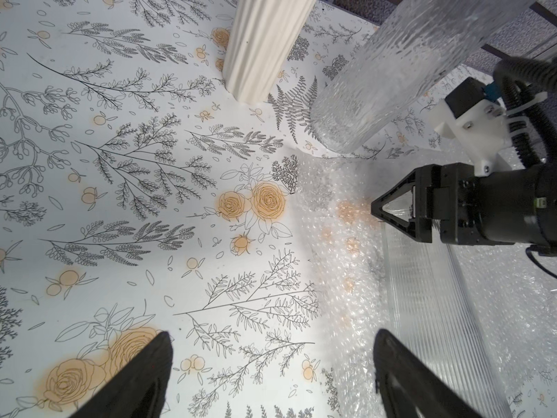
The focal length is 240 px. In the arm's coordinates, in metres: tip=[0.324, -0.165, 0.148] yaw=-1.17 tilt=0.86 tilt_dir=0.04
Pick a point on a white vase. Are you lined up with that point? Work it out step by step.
White vase: pixel (267, 25)
Going straight down, the gripper lands at: (214, 313)
Offset right in the image ~ 0.008 m
Offset up in the image ~ 0.207 m
Image right, in the arm's axes = (cos(yaw), sin(yaw)) = (cos(-1.17), sin(-1.17)) = (0.390, -0.921)
Image up, in the arm's axes = (-sin(yaw), cos(yaw)) = (0.921, 0.390)
Move = offset right * image right + offset up * image up = 0.008 * (0.390, -0.921) + 0.207 * (0.921, 0.390) = (0.194, 0.073) m
Target = tip + move = (0.324, -0.165) + (0.194, 0.073) = (0.518, -0.092) m
Distance to move = sqrt(0.194**2 + 0.073**2) = 0.207 m
Lined up (within 0.02 m)? 0.207 >= 0.02, so no
